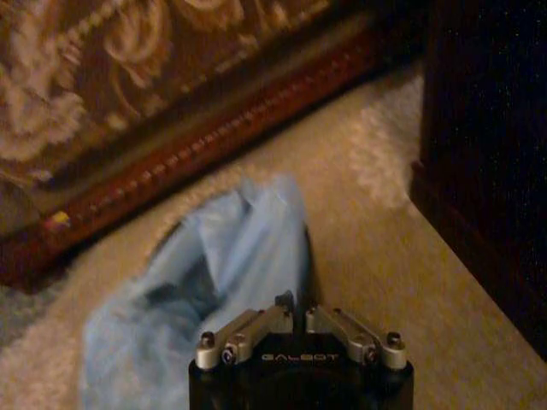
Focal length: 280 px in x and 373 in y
Which sits further from the lens, the spot at 194,248 or the spot at 38,23?
As for the spot at 38,23 and the spot at 194,248, the farther away is the spot at 38,23.
how far away is the bag located at 256,231 from the camera in this shot
The bag located at 256,231 has a depth from the camera of 0.266 m.
Can you tell me whether the spot at 80,317 or the spot at 177,84 is closer to the camera?
In the comparison between the spot at 80,317 and the spot at 177,84, the closer to the camera is the spot at 177,84.
How much distance lies between the spot at 453,373 and the bag located at 256,231, point to point?
The distance of the spot at 453,373 from the bag located at 256,231 is about 0.361 m.
how far is the spot at 177,84 from the spot at 194,248 in real life
The spot at 194,248 and the spot at 177,84 are 0.398 m apart.
is the spot at 453,373 nearer to camera compared to the spot at 225,89
yes
What depth would a depth sensor at the camera report for the spot at 514,320?
Along the camera's viewing axis, the spot at 514,320 is 0.417 m out.
how far away is the spot at 38,23 from the spot at 80,317
The spot at 80,317 and the spot at 38,23 are 0.526 m apart.
